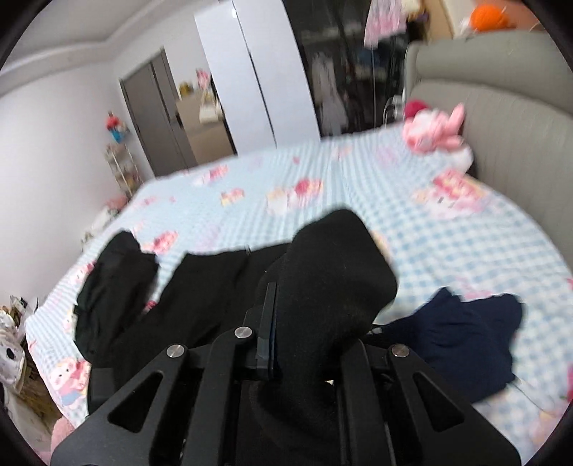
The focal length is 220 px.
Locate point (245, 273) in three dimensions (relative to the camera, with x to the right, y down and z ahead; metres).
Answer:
(-0.090, 0.080, 0.485)

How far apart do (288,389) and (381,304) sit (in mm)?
65

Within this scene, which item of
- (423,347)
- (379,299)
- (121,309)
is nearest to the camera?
(379,299)

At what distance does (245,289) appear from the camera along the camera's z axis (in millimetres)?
447

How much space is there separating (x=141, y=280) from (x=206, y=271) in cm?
24.2

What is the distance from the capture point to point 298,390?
70 mm

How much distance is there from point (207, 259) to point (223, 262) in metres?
0.060

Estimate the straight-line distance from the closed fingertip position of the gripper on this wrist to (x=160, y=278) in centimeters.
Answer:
59.0

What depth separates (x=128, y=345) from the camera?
367 millimetres

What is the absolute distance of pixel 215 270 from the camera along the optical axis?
1.700 ft

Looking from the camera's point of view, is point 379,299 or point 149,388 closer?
point 149,388

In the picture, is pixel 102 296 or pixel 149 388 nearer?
pixel 149 388

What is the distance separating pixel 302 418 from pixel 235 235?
60.2 centimetres

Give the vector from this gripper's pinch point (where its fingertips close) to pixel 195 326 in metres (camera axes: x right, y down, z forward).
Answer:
(-0.184, 0.143, 0.267)

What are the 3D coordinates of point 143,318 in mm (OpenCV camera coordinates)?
(-345, 198, 432)

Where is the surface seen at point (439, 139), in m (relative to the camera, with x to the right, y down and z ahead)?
(0.456, -0.288, 0.485)

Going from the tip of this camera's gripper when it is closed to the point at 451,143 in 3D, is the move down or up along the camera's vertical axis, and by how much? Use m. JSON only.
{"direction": "up", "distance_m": 0.315}

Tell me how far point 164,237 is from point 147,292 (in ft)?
0.933

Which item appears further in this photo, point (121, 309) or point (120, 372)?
point (121, 309)

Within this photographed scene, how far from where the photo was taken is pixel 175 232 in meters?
0.778

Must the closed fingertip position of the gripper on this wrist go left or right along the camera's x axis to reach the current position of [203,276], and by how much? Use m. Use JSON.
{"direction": "left", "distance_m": 0.202}

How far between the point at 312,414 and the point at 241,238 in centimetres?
57.3

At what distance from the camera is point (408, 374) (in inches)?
2.10

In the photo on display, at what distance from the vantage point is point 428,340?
0.198 metres

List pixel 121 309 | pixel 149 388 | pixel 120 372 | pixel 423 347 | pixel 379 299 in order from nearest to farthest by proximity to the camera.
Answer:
1. pixel 149 388
2. pixel 379 299
3. pixel 423 347
4. pixel 120 372
5. pixel 121 309

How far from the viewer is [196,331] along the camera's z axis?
0.387 m

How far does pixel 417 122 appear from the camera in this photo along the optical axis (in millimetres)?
538
